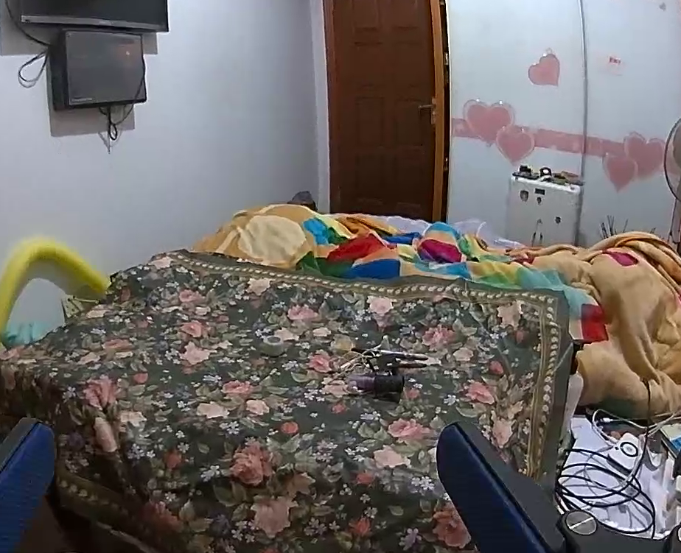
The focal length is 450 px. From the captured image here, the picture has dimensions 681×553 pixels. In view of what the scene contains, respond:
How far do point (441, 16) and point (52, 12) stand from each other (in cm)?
188.2

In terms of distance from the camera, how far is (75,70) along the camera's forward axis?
1196mm

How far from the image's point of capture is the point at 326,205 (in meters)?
3.382

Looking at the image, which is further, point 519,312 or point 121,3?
point 121,3

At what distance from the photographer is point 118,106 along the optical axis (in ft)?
4.897

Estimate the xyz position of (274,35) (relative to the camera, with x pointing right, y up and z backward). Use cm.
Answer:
(-33.5, 147.4, -248.6)

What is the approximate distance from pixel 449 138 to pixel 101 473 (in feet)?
7.472

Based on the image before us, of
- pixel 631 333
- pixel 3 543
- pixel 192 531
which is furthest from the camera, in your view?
pixel 631 333

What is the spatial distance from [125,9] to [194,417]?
1.499 m

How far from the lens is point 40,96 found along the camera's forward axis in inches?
45.67

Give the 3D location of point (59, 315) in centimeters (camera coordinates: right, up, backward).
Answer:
(-97.0, -13.1, -136.2)

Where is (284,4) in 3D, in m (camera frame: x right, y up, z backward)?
(-0.274, 1.753, -2.546)

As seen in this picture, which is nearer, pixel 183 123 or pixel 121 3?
pixel 121 3

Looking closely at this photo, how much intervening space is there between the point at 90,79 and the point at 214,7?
96.7cm

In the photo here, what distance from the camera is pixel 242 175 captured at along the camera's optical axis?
7.868 ft

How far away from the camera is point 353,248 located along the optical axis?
1.150 meters

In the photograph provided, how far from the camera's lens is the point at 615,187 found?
2.095 metres

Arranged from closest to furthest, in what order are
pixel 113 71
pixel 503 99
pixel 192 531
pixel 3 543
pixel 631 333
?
pixel 3 543 → pixel 192 531 → pixel 631 333 → pixel 113 71 → pixel 503 99

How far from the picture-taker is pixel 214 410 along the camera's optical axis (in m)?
0.618

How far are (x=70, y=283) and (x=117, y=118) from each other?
0.653m

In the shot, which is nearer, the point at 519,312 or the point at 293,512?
the point at 293,512

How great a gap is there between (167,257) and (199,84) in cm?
124.5

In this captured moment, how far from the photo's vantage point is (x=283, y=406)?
638mm
